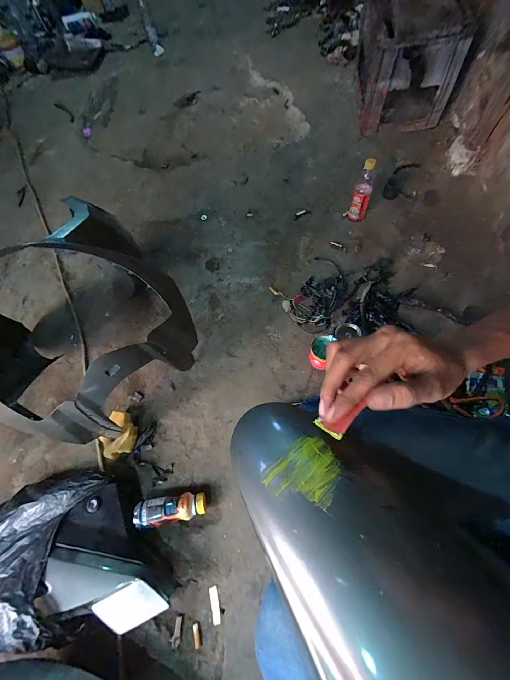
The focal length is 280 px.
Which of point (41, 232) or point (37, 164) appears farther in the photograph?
point (37, 164)

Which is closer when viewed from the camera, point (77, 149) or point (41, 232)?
point (41, 232)

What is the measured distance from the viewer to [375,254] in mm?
871

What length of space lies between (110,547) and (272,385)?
0.472 metres

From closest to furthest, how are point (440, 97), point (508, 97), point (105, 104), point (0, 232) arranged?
1. point (508, 97)
2. point (440, 97)
3. point (0, 232)
4. point (105, 104)

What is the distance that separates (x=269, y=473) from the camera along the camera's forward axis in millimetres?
254

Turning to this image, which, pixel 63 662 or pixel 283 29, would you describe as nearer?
pixel 63 662

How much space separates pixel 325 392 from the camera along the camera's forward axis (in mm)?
264

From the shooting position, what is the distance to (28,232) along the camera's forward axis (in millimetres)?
1045

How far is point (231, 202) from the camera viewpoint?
103.0 centimetres

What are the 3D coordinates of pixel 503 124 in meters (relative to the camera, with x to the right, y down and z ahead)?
(0.719, -0.623, 0.809)

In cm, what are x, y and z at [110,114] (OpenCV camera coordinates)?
(-70.0, -108.9, 136.3)

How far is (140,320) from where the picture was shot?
0.874 metres

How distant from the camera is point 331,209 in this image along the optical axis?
986 millimetres

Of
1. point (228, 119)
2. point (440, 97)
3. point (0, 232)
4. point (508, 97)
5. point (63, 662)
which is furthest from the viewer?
point (228, 119)

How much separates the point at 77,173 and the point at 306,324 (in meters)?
1.146

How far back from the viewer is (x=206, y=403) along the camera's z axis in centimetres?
71.4

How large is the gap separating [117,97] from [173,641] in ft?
6.708

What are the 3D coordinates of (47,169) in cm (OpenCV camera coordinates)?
(-87.4, -71.8, 118.4)

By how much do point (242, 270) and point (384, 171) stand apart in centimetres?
59.0

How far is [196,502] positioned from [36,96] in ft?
7.044

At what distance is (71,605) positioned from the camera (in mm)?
493

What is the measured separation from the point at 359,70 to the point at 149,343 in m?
1.458
